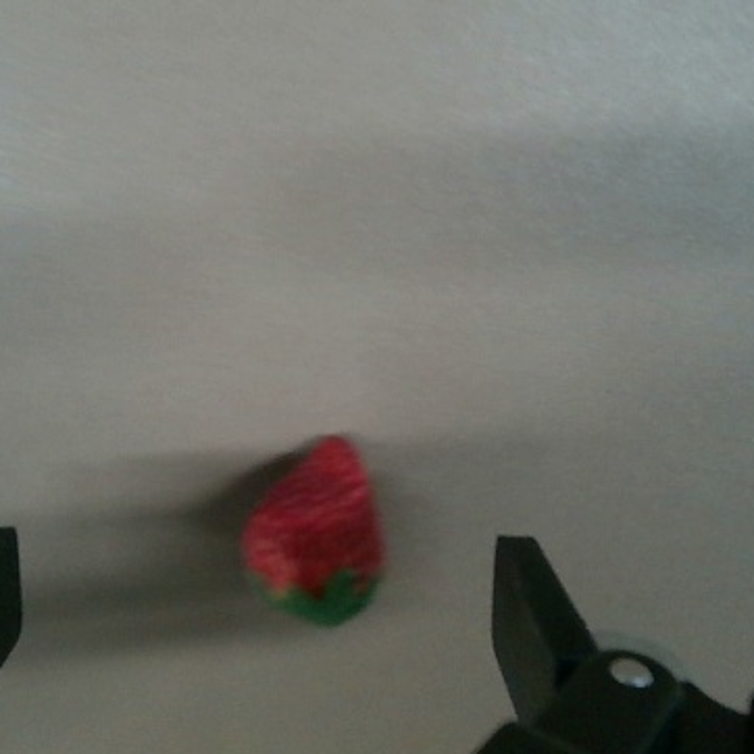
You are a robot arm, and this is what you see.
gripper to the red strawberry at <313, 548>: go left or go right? Right
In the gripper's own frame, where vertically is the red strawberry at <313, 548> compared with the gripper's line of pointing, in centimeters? Up: 0.5 centimeters
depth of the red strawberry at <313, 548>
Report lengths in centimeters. 16.7 centimeters
